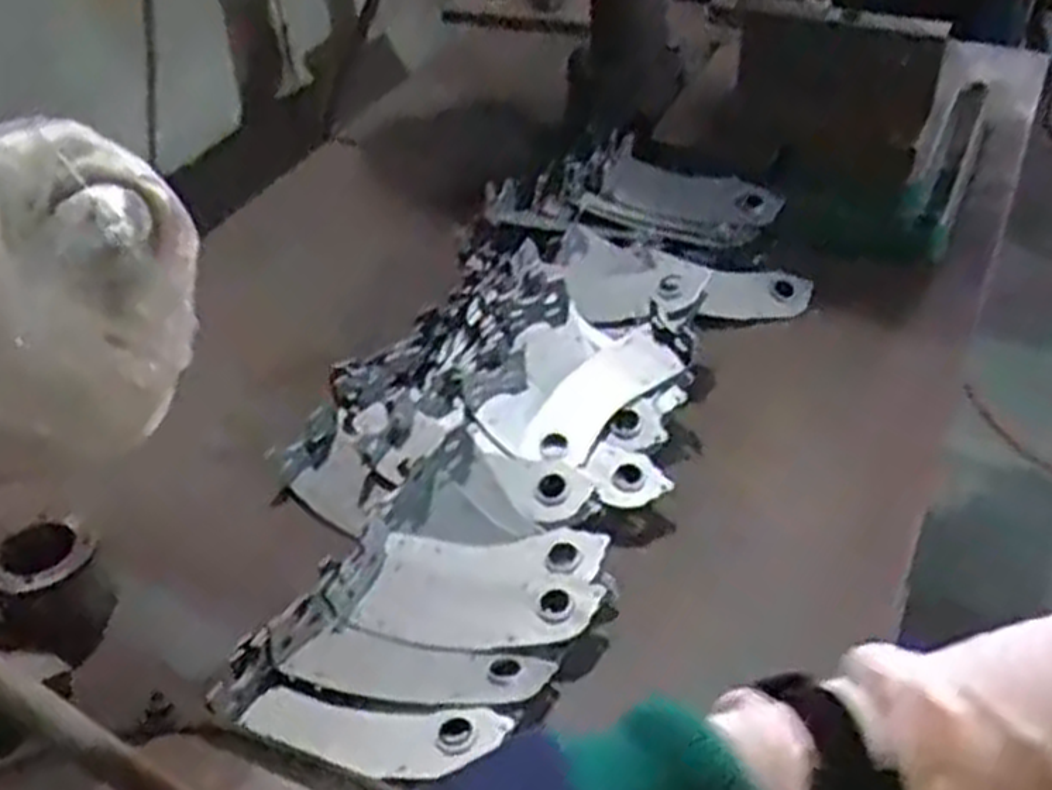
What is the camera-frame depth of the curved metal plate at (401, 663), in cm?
76.3
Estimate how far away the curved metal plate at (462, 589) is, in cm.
80.0
